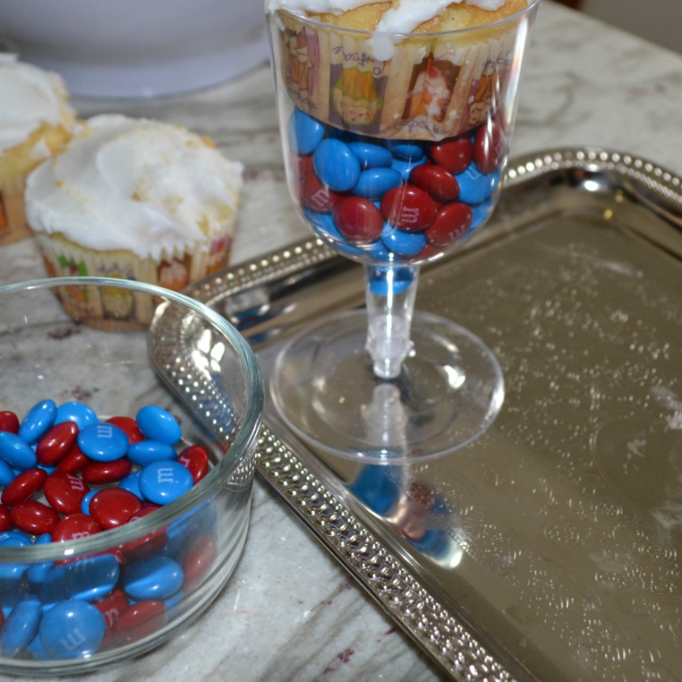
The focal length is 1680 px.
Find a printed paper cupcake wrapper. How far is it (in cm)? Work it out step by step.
Position in the image: (397, 83)
Edge pixels: (284, 75), (507, 85)
Span in pixels = √((507 − 284)² + (85 − 75)²) = 223 px
Physical span ≈ 6.3 cm
Distance = focal length × physical span / span in pixels = 1680 × 6.3 / 223 = 47.5 cm
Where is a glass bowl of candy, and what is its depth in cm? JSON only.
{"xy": [50, 472], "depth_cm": 49.4}
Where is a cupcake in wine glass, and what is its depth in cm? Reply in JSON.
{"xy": [390, 143], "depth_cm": 48.1}
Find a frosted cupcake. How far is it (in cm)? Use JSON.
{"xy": [382, 6], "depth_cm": 46.8}
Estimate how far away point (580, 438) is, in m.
0.528
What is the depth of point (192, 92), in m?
0.736
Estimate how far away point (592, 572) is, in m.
0.478
